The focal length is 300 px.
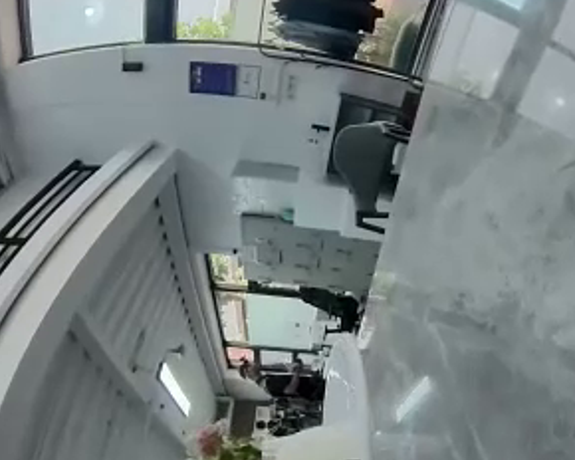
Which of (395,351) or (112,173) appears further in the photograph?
(112,173)

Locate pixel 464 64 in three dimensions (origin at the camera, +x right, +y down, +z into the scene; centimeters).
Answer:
(21.2, -23.2, 34.7)

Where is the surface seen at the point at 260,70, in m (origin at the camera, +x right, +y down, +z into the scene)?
(-0.295, -1.499, 2.904)

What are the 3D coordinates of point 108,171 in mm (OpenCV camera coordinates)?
(-1664, -596, 2840)

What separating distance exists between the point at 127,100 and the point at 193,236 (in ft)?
5.786

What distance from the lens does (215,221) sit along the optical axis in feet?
12.760

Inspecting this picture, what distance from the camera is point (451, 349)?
259mm

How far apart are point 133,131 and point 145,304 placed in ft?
6.225

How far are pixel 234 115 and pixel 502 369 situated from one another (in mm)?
3324

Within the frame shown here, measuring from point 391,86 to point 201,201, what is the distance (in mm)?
2416

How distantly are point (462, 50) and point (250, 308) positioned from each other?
508.2 centimetres

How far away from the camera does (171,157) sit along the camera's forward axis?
11.022ft

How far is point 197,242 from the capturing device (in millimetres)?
4118

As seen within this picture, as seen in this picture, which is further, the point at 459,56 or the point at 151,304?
the point at 151,304

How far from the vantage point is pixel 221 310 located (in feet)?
17.165

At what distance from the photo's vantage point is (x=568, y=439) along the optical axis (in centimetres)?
9.3

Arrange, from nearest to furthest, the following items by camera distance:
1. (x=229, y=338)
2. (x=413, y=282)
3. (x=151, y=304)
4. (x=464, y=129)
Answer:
(x=464, y=129) → (x=413, y=282) → (x=151, y=304) → (x=229, y=338)

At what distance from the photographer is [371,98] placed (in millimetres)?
2878

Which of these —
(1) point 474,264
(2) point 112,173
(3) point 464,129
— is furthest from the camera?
(2) point 112,173

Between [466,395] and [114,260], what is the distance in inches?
127.20

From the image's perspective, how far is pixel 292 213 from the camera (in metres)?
3.329

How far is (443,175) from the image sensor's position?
364 millimetres

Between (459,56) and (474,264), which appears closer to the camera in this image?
(474,264)
